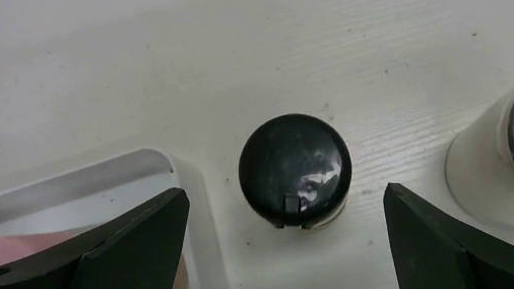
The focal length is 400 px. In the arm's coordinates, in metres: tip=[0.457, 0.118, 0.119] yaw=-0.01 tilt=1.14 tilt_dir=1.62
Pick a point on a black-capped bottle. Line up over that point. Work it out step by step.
Black-capped bottle: at (295, 171)
Going straight down, the gripper lands at: (285, 194)
Offset right in the image ≈ 0.005 m
Offset up in the image ≈ 0.006 m
Image right, in the arm's axes = (cos(yaw), sin(yaw)) = (cos(-0.01), sin(-0.01)) = (1.000, -0.010)
Image up, in the arm's axes = (-sin(yaw), cos(yaw)) = (0.010, 1.000)
Move = offset right × image right + offset up × image up = 0.005 × (1.000, -0.010) + 0.006 × (0.010, 1.000) = (0.005, 0.006) m
Goal = tip + move = (0.457, 0.118) + (0.005, 0.006) = (0.462, 0.124) m
Distance to move = √(0.005² + 0.006²) = 0.008 m
Lined up already (within 0.02 m)? 0.008 < 0.02, so yes
